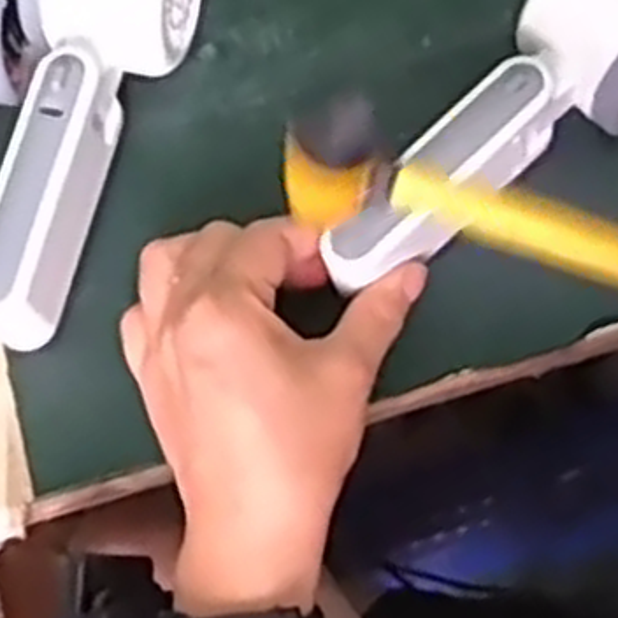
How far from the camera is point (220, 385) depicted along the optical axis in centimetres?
39.5

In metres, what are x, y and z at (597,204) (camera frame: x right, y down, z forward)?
(0.109, -0.039, 0.465)

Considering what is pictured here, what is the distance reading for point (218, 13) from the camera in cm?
51.2

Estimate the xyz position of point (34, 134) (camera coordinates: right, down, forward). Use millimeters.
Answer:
(-96, -61, 446)

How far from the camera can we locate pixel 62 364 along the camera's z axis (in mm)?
465

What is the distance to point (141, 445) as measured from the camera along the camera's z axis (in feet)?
1.470

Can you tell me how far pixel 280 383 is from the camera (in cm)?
39.6

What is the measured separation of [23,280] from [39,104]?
6.3 cm

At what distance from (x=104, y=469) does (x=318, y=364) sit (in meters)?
0.097

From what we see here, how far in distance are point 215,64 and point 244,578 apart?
8.45 inches

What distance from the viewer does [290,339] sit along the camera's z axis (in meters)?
0.406

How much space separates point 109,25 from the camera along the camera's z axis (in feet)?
1.544

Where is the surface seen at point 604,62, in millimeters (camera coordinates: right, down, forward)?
(106, -88, 442)

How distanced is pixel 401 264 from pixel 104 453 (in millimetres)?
125

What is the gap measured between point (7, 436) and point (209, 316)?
0.343 feet

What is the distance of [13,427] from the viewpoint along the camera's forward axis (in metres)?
0.457

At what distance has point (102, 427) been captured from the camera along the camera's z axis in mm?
454

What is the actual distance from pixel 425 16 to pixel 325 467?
0.679 feet
